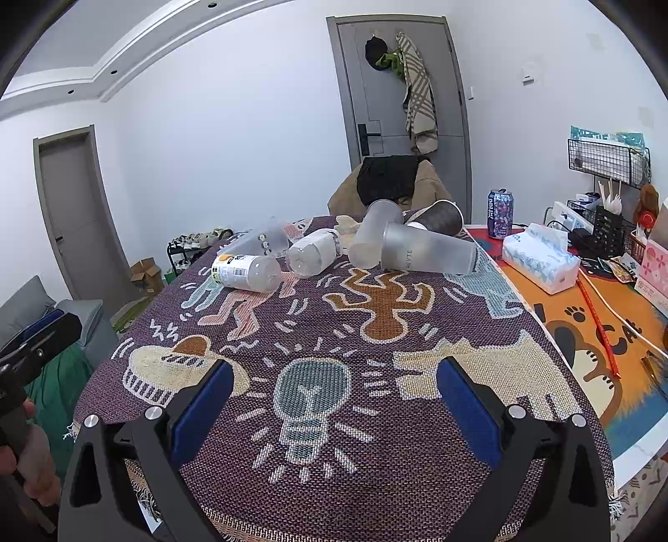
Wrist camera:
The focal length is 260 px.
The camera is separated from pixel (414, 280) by 39.7 cm.
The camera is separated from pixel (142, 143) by 161.5 cm.
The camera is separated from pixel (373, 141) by 157.7 cm.
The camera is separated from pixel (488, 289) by 33.8 cm.
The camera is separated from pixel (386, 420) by 20.1 cm.
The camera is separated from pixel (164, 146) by 164.8 cm.
